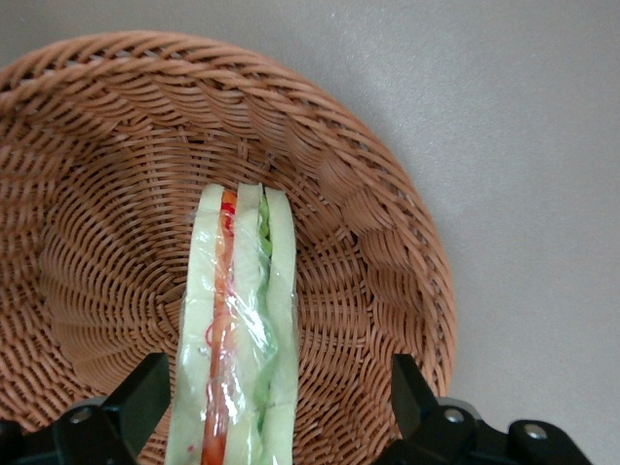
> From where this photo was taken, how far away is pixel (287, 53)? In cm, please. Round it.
20 centimeters, roughly.
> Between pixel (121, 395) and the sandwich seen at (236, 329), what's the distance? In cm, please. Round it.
It's about 5 centimeters.
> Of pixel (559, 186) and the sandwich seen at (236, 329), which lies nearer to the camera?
The sandwich seen at (236, 329) sits closer.
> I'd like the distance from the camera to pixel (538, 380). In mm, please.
Pixel (538, 380) sits about 235 millimeters away.
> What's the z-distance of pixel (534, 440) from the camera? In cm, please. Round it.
It's roughly 9 centimeters from the lens.
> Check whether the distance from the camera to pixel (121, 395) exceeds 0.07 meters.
Yep
